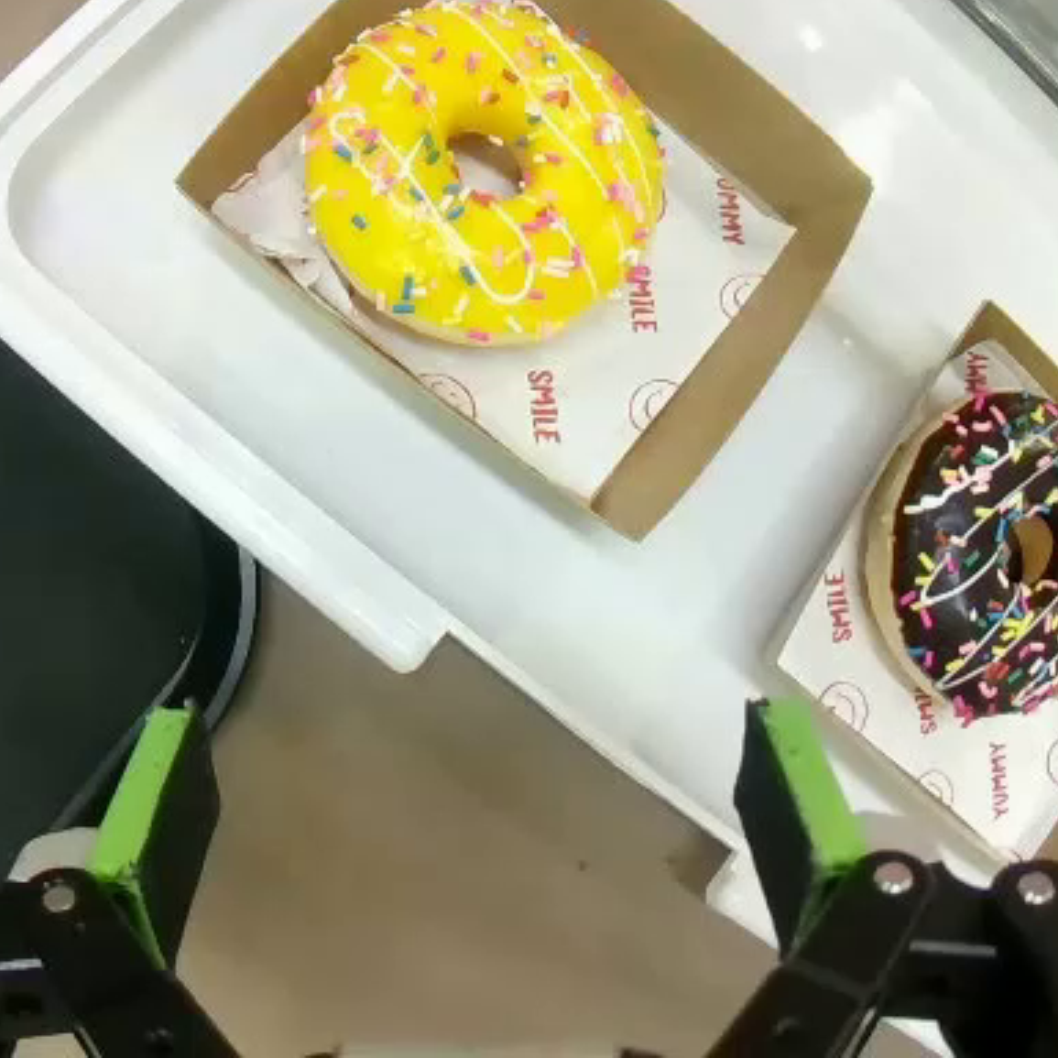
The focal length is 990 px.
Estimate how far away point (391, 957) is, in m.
0.24
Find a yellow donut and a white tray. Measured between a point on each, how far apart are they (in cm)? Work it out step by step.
Yellow donut: at (465, 262), depth ≈ 23.2 cm
White tray: at (72, 245), depth ≈ 24.5 cm
Offset in the image plane ≈ 10.2 cm
Depth offset = 24.5 − 23.2 = 1.3 cm
Distance = √(offset in the image plane² + depth offset²) = √(10.2² + 1.3²) = 10.3 cm
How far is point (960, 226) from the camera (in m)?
0.30
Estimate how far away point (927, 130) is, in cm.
30.2
